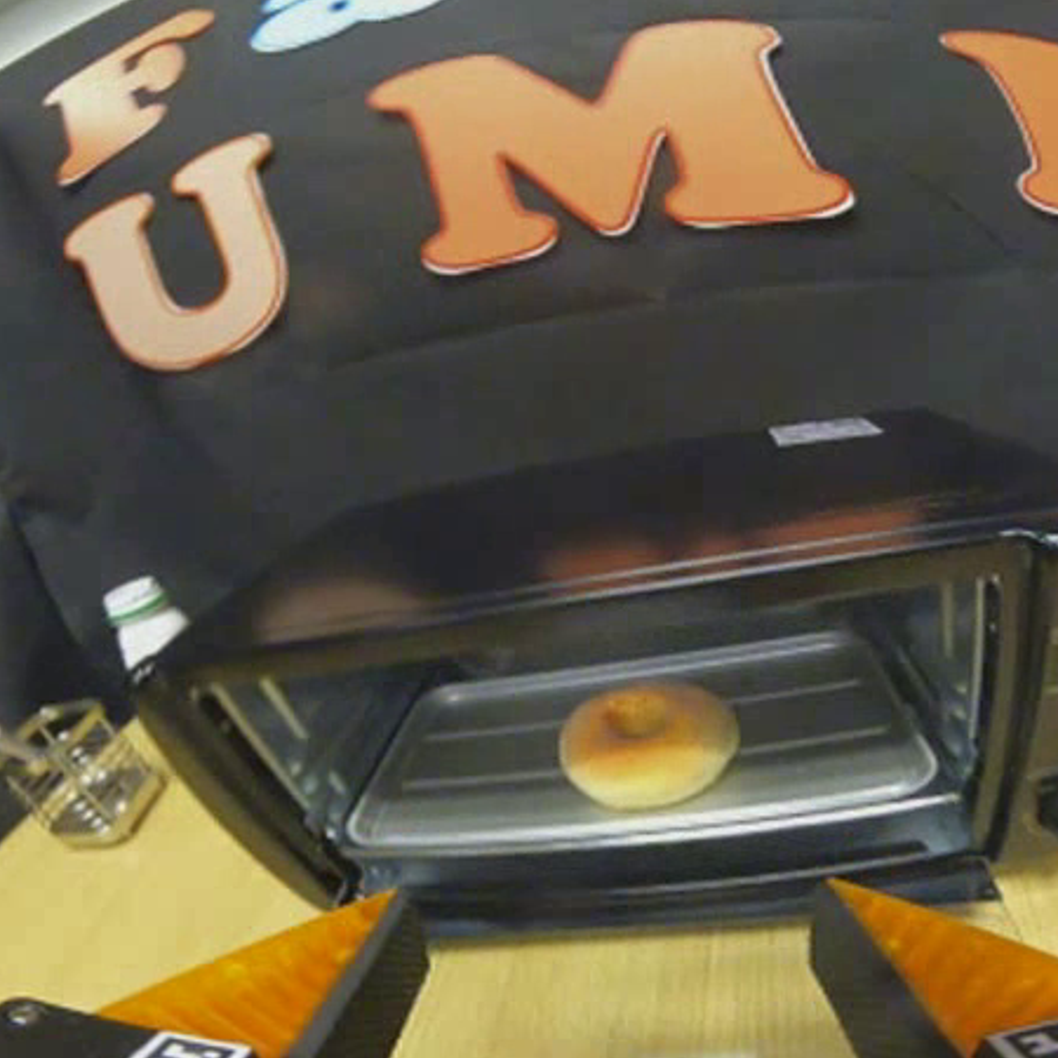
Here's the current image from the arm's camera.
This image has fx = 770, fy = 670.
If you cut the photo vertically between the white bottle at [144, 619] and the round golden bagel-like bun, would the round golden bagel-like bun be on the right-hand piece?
yes
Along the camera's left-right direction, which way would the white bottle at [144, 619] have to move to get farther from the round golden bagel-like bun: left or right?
left
